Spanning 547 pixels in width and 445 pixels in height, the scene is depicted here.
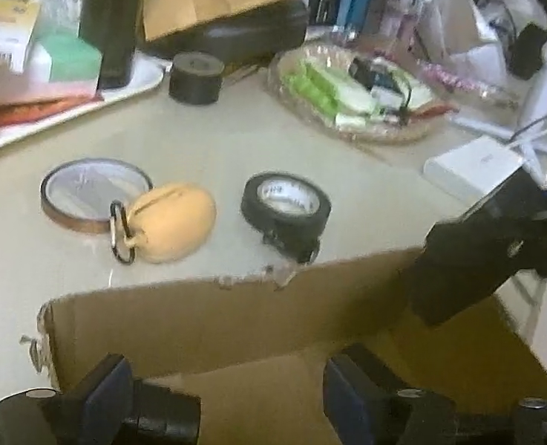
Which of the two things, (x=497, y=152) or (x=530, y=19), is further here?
(x=530, y=19)

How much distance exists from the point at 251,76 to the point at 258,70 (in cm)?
1.9

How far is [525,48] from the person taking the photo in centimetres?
107.9

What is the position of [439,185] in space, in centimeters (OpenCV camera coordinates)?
(17.7, -4.0, 57.2)

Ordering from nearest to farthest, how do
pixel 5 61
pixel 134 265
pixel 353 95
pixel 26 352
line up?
pixel 26 352, pixel 134 265, pixel 5 61, pixel 353 95

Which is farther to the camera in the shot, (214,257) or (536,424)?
(214,257)

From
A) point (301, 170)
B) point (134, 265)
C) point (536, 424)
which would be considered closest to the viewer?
point (536, 424)

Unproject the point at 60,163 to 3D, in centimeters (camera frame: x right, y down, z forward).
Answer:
(-18.1, -5.2, 44.5)

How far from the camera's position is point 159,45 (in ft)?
2.06

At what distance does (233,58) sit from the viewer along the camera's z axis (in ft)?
2.10

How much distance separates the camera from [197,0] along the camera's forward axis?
59.2 centimetres

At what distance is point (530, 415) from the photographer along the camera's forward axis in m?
0.09

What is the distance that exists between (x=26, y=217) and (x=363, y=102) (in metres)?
0.38

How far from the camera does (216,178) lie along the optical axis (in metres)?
0.48

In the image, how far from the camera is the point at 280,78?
641 millimetres

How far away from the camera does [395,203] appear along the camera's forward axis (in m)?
0.52

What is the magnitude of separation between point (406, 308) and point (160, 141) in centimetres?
28.3

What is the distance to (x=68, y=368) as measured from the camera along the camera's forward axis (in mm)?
251

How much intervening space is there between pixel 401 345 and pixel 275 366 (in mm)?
92

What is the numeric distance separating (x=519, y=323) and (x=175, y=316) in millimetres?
303

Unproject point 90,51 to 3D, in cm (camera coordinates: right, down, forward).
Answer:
(-17.8, -17.1, 50.8)

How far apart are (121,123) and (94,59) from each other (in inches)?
2.75

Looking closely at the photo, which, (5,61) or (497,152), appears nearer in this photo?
(5,61)
